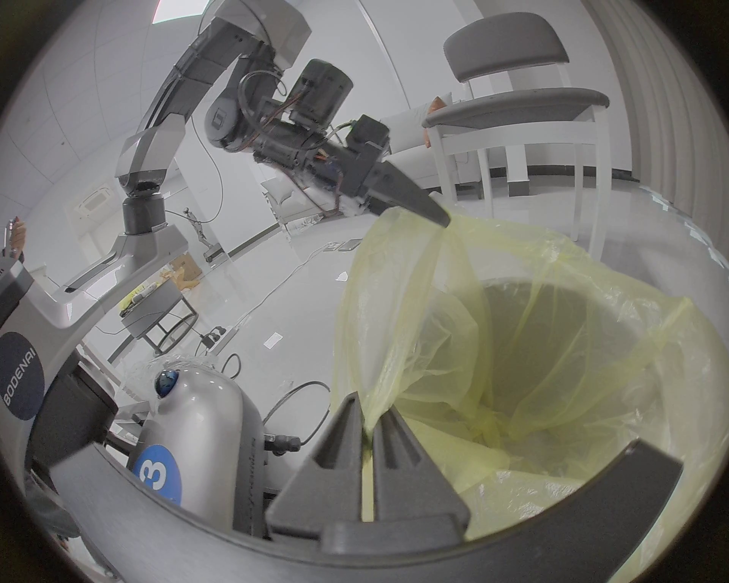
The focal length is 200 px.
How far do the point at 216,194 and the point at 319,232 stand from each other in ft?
8.53

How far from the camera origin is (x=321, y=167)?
167 millimetres

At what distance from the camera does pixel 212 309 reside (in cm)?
123.3

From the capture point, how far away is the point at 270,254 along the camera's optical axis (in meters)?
1.83

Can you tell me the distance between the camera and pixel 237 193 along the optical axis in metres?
2.90

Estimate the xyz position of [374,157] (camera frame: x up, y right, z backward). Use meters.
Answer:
(0.108, 0.009, -0.140)

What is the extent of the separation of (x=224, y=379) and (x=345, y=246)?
1.03m

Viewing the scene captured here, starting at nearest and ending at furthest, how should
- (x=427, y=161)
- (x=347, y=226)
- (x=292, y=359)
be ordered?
(x=292, y=359) < (x=427, y=161) < (x=347, y=226)

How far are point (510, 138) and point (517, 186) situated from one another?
3.343 ft

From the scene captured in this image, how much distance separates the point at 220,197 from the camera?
2.76 meters

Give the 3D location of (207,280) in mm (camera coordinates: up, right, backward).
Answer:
(157, -2235, -2365)

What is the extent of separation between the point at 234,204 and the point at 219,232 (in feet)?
1.84

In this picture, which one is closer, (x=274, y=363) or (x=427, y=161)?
(x=274, y=363)

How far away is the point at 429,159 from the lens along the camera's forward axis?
1090 mm

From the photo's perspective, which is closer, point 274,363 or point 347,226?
point 274,363

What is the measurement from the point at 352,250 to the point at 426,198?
0.98 m

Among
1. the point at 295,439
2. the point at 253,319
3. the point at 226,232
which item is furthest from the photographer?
the point at 226,232

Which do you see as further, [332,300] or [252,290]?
[252,290]

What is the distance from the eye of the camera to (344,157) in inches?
6.32

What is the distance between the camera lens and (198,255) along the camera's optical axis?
13.303 ft

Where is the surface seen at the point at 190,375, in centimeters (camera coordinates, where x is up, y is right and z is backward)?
(-11.6, -23.9, -20.3)

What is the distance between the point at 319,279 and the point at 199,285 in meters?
2.60

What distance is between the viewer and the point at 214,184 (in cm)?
261.9
